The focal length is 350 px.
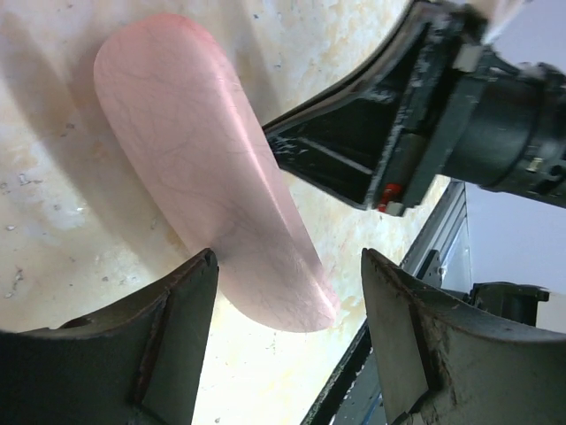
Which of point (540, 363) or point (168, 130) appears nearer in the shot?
point (540, 363)

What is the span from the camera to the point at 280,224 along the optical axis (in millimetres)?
142

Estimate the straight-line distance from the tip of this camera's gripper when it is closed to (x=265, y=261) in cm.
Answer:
1.2

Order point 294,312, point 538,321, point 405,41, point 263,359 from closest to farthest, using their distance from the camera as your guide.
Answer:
point 405,41
point 294,312
point 263,359
point 538,321

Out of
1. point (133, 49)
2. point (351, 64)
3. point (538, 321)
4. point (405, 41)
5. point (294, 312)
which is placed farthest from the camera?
point (538, 321)

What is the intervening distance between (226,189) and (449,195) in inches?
23.14

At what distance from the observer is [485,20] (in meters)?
0.136

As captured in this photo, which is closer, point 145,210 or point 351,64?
point 145,210

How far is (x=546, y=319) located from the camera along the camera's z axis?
36.2 cm

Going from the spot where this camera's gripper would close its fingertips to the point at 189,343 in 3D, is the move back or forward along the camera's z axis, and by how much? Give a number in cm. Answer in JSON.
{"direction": "back", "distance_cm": 4.1}

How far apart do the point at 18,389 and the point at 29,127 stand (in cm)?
12.3

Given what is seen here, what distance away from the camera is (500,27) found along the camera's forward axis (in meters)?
0.135

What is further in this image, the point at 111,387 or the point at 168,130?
the point at 168,130

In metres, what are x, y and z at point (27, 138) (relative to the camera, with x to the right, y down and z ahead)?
(-0.101, -0.029, 0.133)

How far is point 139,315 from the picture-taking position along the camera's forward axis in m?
0.079

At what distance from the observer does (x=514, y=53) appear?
534 mm

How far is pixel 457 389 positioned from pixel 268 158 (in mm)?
98

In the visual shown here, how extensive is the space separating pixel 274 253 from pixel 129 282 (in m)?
0.076

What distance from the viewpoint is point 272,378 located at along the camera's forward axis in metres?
0.259

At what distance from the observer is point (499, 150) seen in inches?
6.29

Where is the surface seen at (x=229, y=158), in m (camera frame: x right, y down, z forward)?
(-0.022, -0.021, 0.130)

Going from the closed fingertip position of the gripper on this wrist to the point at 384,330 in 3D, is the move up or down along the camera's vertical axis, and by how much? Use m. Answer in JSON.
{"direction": "down", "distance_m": 0.019}

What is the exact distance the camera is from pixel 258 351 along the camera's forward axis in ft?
0.807

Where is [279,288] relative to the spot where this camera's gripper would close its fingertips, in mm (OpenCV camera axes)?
(-5, 16, 14)

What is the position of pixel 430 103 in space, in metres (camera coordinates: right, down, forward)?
(0.064, -0.049, 0.155)

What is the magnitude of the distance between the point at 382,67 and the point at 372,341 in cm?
11.5

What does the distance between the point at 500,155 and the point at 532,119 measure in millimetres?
19
